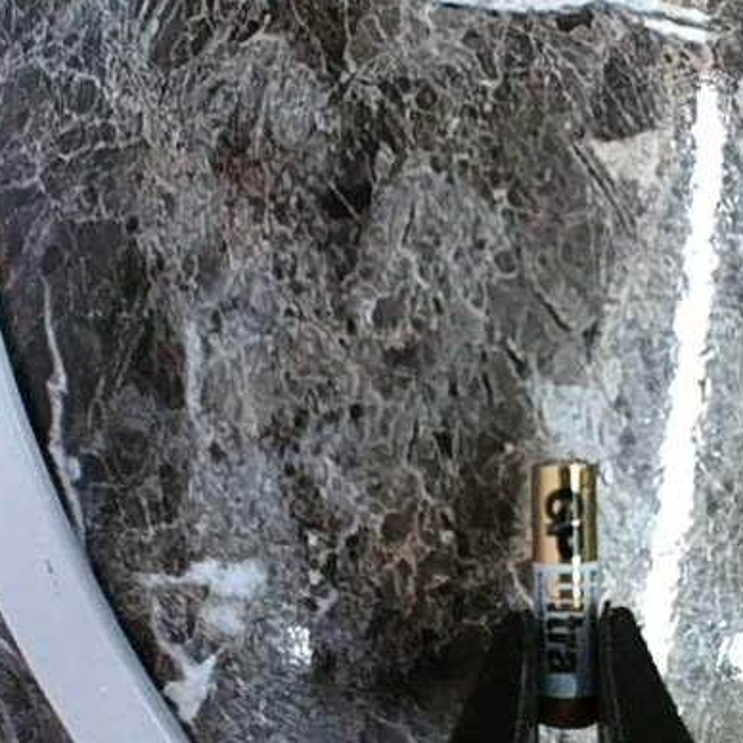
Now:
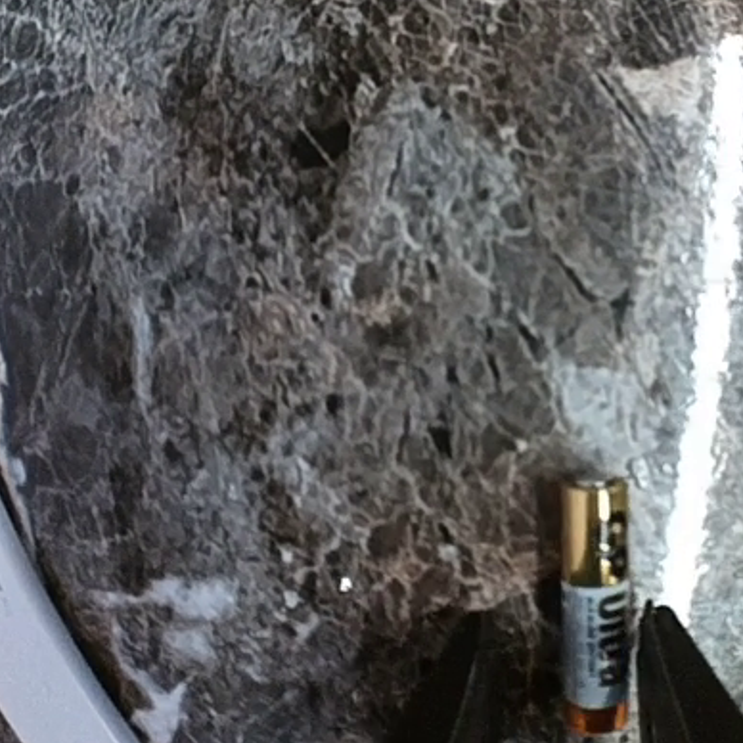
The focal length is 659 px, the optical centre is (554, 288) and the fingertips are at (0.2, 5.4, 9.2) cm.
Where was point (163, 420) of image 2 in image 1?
[210, 424]
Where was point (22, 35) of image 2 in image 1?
[81, 90]
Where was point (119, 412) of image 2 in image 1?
[171, 418]
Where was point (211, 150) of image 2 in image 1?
[255, 201]
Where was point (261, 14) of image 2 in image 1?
[296, 88]
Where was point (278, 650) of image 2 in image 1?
[301, 622]
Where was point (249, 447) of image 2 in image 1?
[284, 447]
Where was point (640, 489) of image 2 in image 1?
[606, 485]
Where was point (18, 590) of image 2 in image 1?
[68, 573]
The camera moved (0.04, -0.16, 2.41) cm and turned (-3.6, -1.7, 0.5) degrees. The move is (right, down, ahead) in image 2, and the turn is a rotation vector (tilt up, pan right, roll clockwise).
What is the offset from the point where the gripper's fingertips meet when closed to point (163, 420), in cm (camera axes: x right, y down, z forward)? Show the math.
Same point in image 1: (210, 424)
Lens distortion: too large to triangulate
Estimated depth: about 9.0 cm
Right of the camera: about -6.2 cm
Down from the camera: about 2.1 cm
Offset = (right, down, depth) - fingertips = (-6.2, 2.1, 9.0) - (0.2, 5.4, 9.2) = (-6.4, -3.3, -0.2) cm
If I closed now, would that point be between the fingertips? no
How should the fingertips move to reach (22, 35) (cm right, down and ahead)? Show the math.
Same point in image 1: (81, 90)
Lens distortion: too large to triangulate
Estimated depth: about 8.9 cm
Right of the camera: about -10.0 cm
Down from the camera: about -4.7 cm
Offset = (right, down, depth) - fingertips = (-10.0, -4.7, 8.9) - (0.2, 5.4, 9.2) = (-10.2, -10.1, -0.3) cm
If I closed now, would that point be between the fingertips? no
